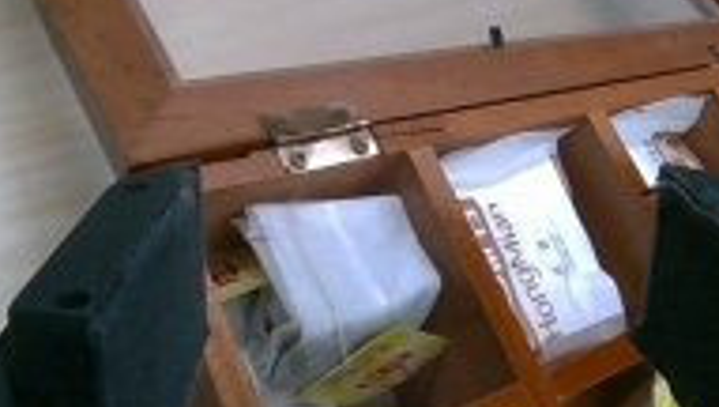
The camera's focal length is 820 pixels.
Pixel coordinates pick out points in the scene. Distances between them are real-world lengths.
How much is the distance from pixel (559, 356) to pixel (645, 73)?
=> 3.8 inches.
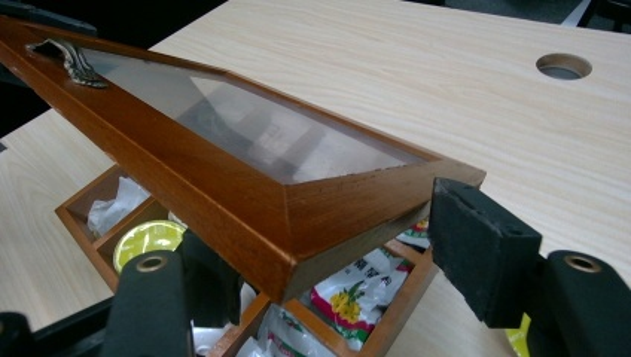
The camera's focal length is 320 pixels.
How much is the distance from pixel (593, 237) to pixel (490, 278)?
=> 9.0 inches.
